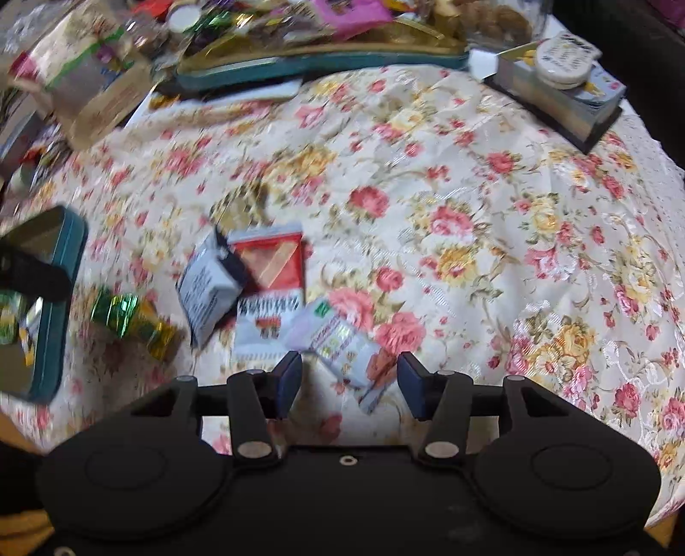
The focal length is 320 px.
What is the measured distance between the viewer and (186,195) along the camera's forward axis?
9.35 inches

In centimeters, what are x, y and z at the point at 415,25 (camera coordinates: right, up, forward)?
(6.7, 26.2, 24.4)

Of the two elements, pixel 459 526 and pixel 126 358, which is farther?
pixel 126 358

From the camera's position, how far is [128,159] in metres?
0.270

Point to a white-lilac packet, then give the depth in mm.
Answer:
(338,342), 170 mm

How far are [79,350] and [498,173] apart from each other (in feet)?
1.214

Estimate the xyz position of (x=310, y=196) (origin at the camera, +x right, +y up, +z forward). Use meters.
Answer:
(-0.028, 0.060, 0.217)

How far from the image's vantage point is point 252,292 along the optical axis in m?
0.181

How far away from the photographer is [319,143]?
235 mm

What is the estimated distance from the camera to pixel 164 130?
0.263m

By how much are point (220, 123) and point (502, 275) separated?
28.2 centimetres

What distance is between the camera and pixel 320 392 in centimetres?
16.8

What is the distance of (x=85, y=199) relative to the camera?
0.874ft

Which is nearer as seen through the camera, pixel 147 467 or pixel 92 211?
pixel 147 467

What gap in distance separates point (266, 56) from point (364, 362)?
27.1 cm

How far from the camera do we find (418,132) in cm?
22.7

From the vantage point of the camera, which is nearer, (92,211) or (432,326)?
(432,326)

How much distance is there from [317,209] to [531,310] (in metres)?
0.152
